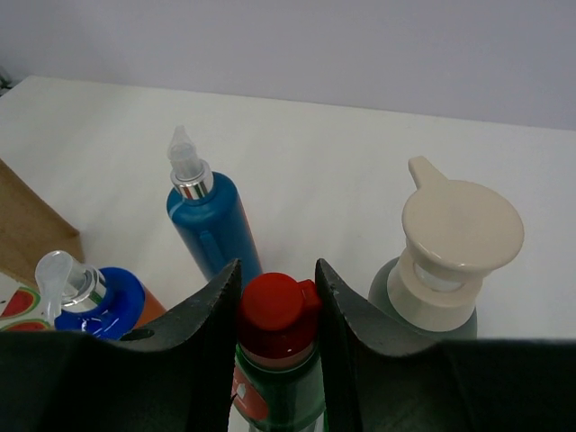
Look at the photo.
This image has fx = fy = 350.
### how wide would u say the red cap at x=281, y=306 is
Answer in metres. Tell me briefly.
About 0.027 m, judging by the image.

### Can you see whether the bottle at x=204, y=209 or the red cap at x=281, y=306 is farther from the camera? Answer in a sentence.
The bottle is further.

